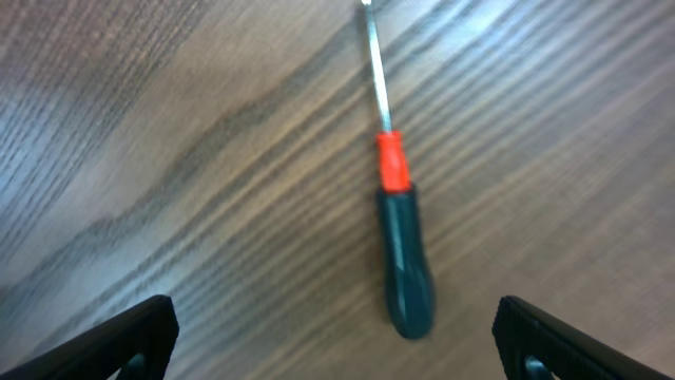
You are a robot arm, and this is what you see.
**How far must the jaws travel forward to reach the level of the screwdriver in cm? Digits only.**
4.6

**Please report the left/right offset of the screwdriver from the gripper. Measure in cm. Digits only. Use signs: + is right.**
3.2

